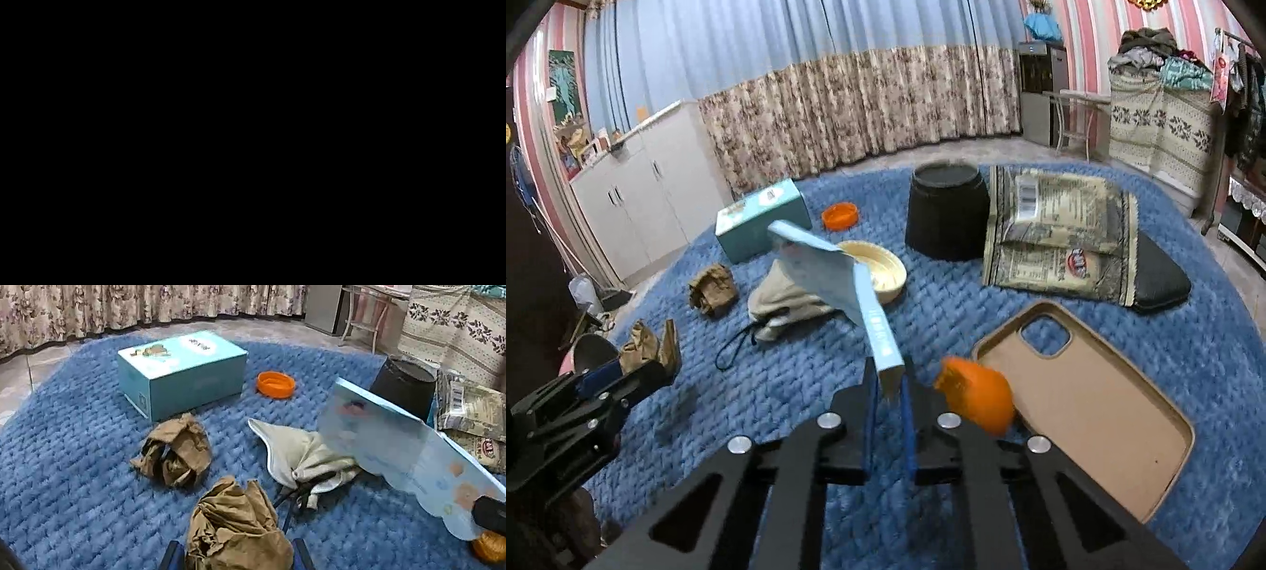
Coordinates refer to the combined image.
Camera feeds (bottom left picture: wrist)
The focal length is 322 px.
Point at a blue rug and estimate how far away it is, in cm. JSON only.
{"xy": [78, 503], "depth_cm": 19.1}
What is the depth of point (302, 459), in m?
0.22
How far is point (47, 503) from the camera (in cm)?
18.7
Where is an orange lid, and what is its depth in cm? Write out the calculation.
Position in the image: (275, 384)
Edges: (256, 382), (295, 389)
Size in the image = √((295 − 256)² + (389 − 382)²) = 40 px
Actual size ≈ 4.1 cm
Depth = focal length × actual size / size in the image = 322 × 4.1 / 40 = 33.0 cm
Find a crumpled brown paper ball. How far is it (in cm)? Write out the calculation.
Position in the image: (235, 550)
Edges: (186, 543), (290, 543)
Size in the image = 290 − 186 = 104 px
Actual size ≈ 3.6 cm
Depth = focal length × actual size / size in the image = 322 × 3.6 / 104 = 11.1 cm
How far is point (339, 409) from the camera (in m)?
0.19
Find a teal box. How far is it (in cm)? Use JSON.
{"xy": [182, 378], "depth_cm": 26.5}
